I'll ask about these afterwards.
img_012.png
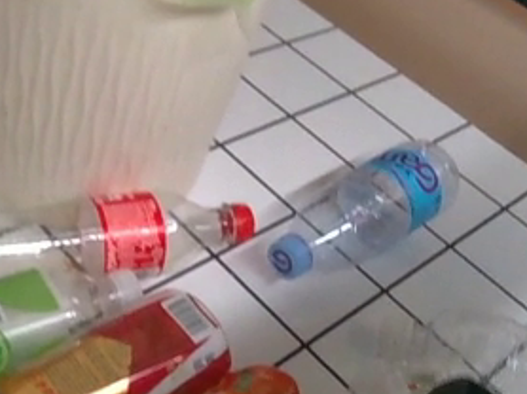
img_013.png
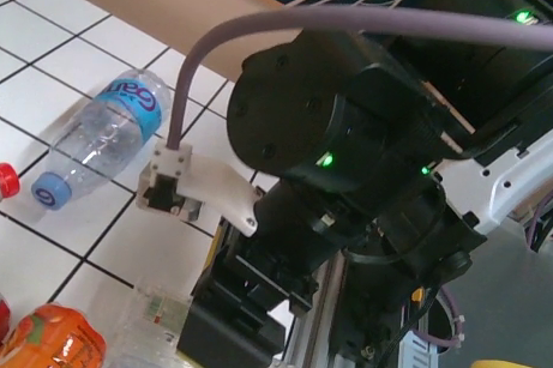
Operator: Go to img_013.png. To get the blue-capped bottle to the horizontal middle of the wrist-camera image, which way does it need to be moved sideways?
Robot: right
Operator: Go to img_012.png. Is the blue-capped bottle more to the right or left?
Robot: right
